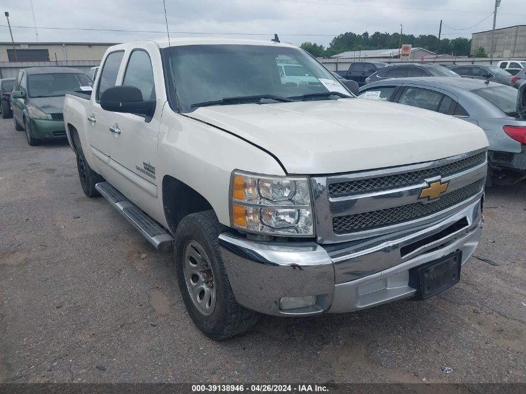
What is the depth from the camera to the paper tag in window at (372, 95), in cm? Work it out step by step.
Opposite edges: (361, 95), (380, 95)
Real size across the view: about 29.7 cm
Apparent size = 380 - 361 = 19 px
Focal length: about 450 px
Depth = focal length * real size / apparent size = 450 * 29.7 / 19 = 703.4 cm
